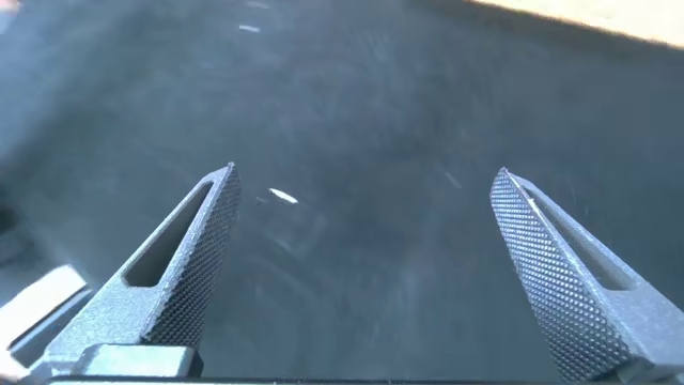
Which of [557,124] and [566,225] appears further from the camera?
[557,124]

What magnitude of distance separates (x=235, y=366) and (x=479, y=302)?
0.723ft

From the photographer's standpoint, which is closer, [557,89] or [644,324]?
[644,324]

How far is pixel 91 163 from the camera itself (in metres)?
0.447

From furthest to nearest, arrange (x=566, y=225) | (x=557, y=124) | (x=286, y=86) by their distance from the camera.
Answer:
(x=286, y=86) > (x=557, y=124) > (x=566, y=225)

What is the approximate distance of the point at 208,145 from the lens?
395 millimetres

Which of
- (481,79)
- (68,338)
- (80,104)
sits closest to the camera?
(68,338)

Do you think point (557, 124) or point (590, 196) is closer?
point (590, 196)

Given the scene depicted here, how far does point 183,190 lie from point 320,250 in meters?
0.177

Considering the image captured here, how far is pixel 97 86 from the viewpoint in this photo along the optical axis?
494mm

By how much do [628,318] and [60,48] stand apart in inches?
29.53

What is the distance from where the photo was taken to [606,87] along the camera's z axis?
0.955 feet

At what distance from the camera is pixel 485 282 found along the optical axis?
273 mm

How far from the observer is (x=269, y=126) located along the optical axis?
0.380 m

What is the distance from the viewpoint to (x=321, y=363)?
0.293 metres

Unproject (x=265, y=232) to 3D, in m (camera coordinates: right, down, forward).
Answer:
(-0.073, 0.036, 0.344)

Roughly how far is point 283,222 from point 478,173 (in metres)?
0.186

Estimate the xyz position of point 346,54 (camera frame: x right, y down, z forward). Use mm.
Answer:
(8, -156, 380)

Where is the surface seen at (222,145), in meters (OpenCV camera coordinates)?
(-0.131, -0.057, 0.390)

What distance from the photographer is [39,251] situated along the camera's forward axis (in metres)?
0.420

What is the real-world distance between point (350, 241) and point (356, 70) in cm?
18.4

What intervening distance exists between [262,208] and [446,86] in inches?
8.57

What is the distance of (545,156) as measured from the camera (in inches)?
11.37
